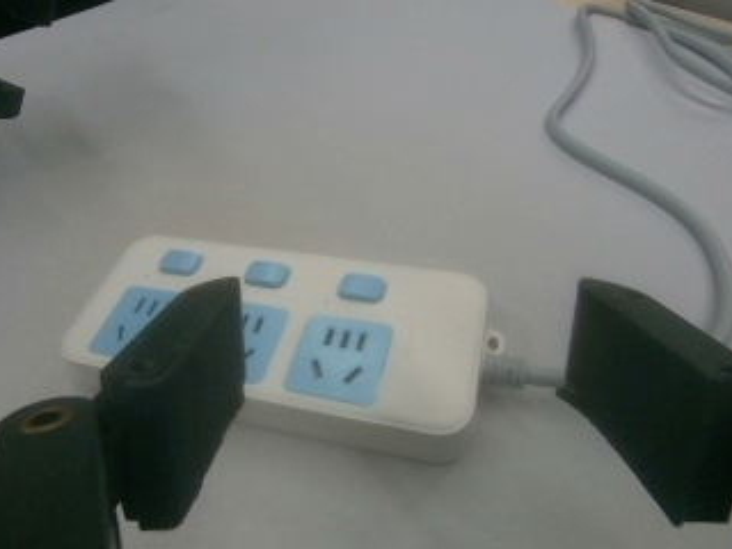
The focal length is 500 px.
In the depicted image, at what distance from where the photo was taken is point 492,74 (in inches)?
14.02

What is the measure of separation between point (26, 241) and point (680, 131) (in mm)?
391

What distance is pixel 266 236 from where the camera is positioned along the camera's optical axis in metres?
0.27

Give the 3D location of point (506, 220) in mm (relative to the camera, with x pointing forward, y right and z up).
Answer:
(263, 74, 28)

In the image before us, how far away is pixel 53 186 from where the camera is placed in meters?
0.32

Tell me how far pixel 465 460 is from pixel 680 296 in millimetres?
127

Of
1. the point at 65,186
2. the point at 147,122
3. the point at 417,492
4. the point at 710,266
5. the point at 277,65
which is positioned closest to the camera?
the point at 417,492

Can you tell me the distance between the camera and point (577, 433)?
7.46 inches

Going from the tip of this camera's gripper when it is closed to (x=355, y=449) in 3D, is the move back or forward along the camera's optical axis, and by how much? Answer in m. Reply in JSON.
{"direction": "forward", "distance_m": 0.080}

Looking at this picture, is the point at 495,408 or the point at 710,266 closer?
the point at 495,408

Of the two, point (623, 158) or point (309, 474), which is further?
point (623, 158)

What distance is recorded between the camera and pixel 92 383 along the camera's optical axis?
204mm

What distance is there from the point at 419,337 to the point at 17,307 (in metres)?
0.21

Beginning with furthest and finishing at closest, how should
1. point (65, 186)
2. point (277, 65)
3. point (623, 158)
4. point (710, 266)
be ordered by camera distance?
point (277, 65) > point (65, 186) > point (623, 158) > point (710, 266)

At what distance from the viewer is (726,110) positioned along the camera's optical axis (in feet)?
1.01

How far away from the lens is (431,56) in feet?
1.24

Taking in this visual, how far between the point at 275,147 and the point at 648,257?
224 millimetres

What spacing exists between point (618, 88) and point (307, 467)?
310 mm

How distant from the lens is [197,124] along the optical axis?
0.35 meters

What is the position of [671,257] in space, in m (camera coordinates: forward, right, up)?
(0.239, 0.147, 0.008)

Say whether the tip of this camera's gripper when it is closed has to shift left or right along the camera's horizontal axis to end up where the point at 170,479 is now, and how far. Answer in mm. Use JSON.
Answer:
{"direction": "left", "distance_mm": 35}

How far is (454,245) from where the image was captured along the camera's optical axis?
25.6 centimetres

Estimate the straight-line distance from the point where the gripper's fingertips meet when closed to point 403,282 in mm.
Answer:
93

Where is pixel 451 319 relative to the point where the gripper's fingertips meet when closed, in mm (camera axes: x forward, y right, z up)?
(80, 25, -11)

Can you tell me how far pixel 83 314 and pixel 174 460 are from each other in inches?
6.59

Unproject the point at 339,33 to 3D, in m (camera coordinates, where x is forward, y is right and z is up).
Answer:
(0.415, -0.022, 0.202)
